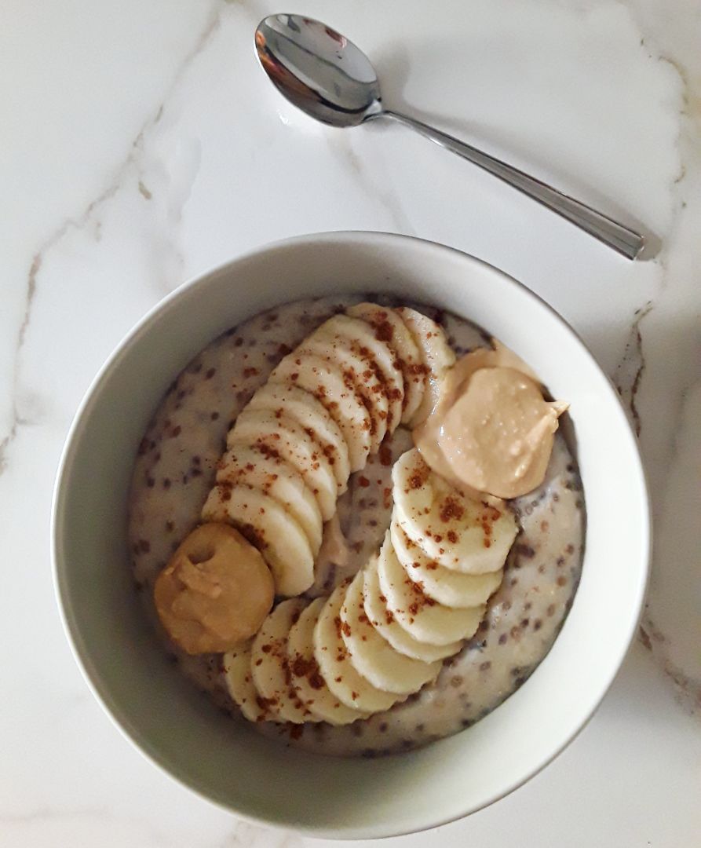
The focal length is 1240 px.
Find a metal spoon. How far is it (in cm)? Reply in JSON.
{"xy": [357, 103], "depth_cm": 36.1}
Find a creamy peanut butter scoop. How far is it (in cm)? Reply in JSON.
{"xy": [490, 426], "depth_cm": 35.1}
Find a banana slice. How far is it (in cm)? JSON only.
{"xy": [311, 672], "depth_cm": 35.4}
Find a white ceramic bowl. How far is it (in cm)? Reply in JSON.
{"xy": [243, 750], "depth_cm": 35.1}
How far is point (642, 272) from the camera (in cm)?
35.7
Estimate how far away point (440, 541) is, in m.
0.348
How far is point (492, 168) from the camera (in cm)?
35.4
